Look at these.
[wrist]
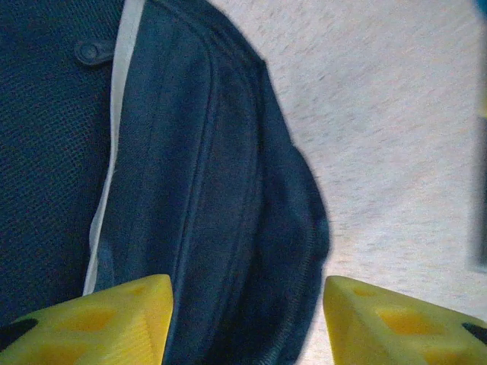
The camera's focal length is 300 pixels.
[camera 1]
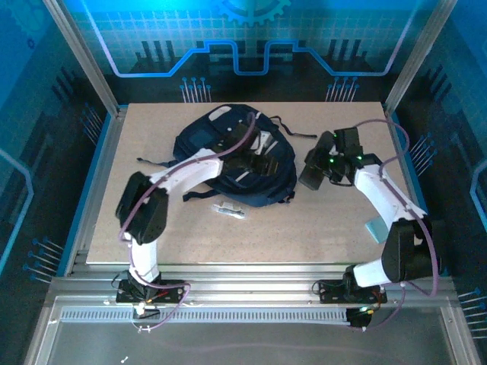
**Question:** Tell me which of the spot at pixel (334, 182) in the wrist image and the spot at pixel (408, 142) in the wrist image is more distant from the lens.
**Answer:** The spot at pixel (408, 142) in the wrist image

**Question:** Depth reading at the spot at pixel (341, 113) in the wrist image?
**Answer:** 29.3 centimetres

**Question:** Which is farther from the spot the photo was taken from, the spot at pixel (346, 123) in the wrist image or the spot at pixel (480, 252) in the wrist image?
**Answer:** The spot at pixel (346, 123) in the wrist image

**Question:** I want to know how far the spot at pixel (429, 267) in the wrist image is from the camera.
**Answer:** 30.1 centimetres

